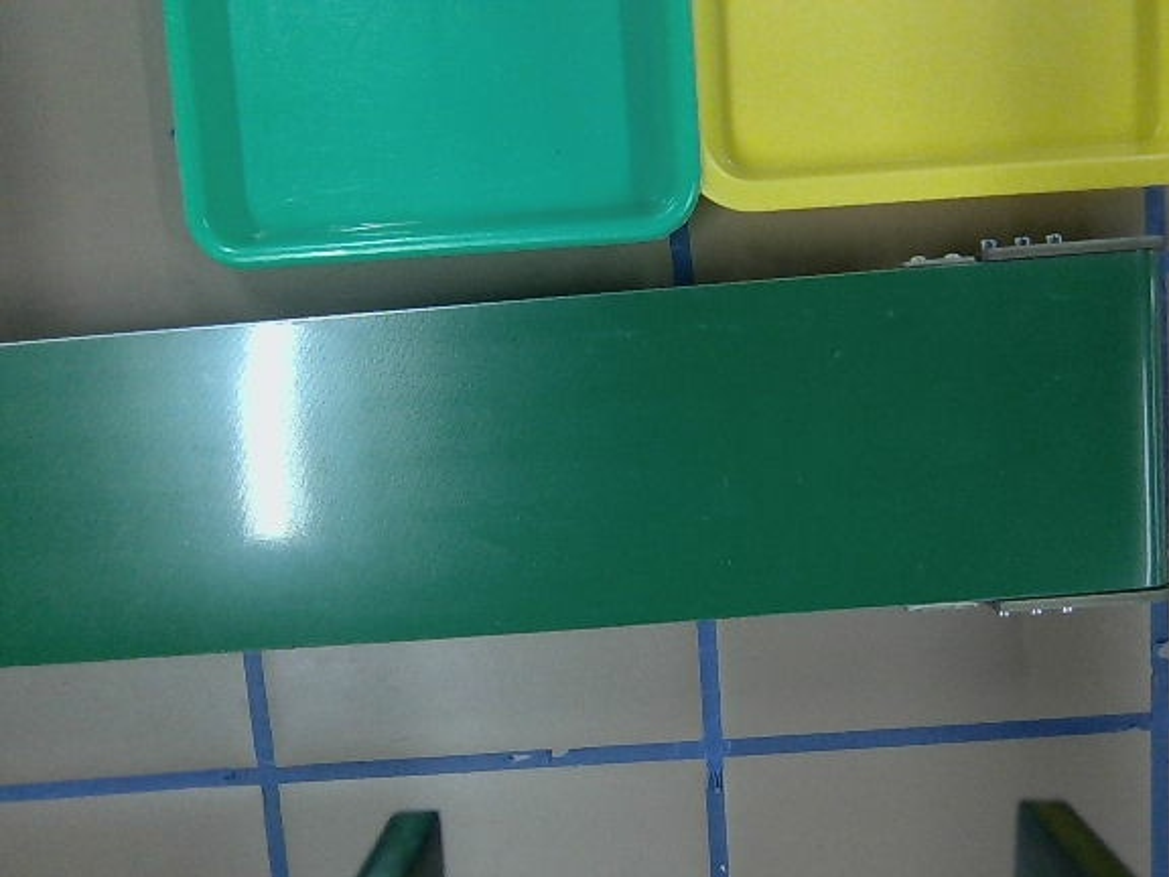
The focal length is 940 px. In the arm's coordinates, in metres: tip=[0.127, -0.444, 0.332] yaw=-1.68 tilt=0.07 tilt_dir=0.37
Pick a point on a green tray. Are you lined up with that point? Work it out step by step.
Green tray: pixel (350, 130)
Where the gripper would land: (700, 583)
Offset right in the image ~ -0.168 m
Offset up in the image ~ 0.224 m
Image right, in the arm's axes = (cos(yaw), sin(yaw)) = (cos(-1.68), sin(-1.68)) = (-0.109, -0.994)
Image up, in the arm's axes = (-sin(yaw), cos(yaw)) = (0.994, -0.109)
Move = offset right * image right + offset up * image up = -0.168 * (-0.109, -0.994) + 0.224 * (0.994, -0.109) = (0.241, 0.143) m
Target = tip + move = (0.127, -0.444) + (0.241, 0.143) = (0.368, -0.301) m
Length of the move = sqrt(0.241**2 + 0.143**2) = 0.280 m
Lined up (within 0.02 m)? 0.280 >= 0.02, so no
